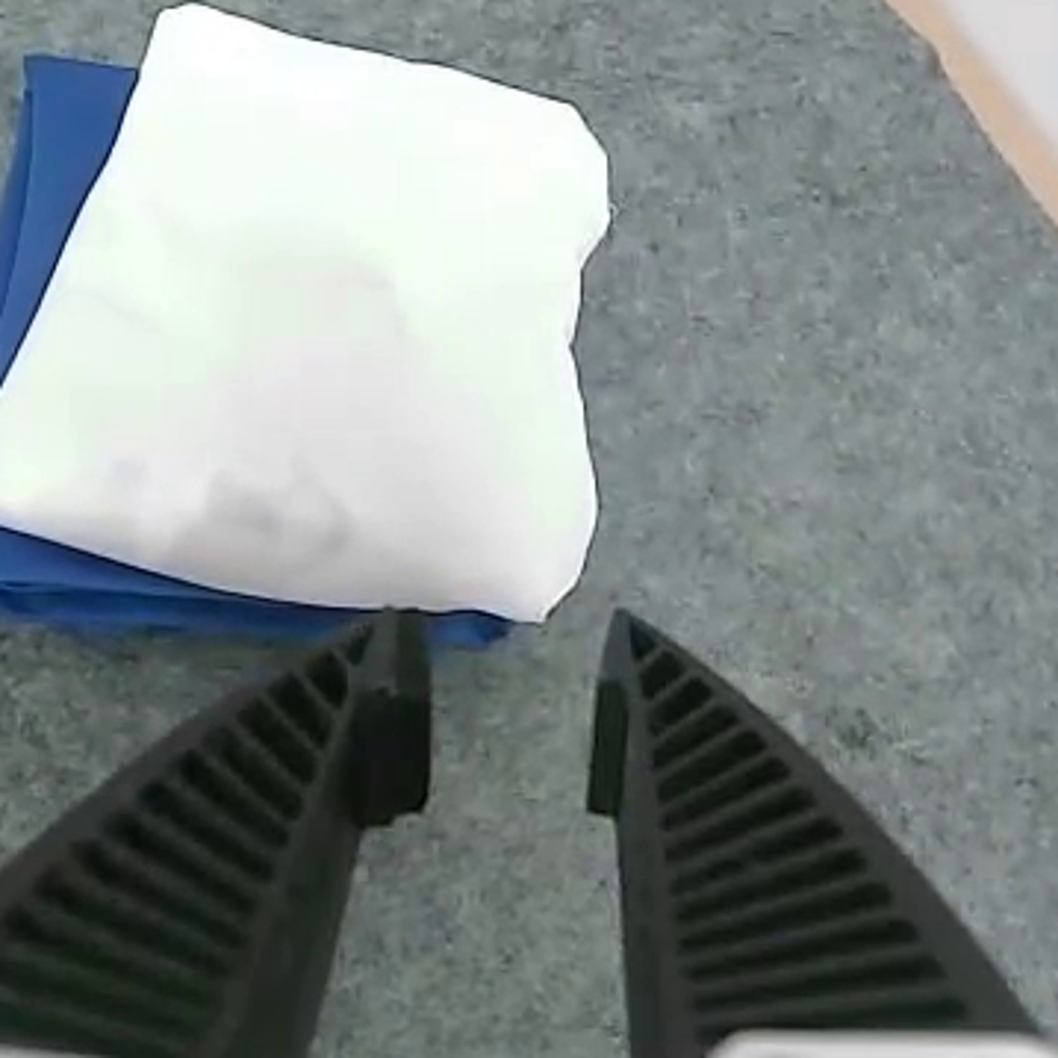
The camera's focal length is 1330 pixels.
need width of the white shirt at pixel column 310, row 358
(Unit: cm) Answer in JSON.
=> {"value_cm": 12.1}
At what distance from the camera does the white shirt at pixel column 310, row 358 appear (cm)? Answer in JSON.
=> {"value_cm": 29.5}
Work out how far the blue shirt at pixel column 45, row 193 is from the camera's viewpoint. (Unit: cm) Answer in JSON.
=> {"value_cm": 31.0}
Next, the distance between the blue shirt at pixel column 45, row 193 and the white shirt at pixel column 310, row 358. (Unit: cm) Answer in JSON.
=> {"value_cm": 7.5}
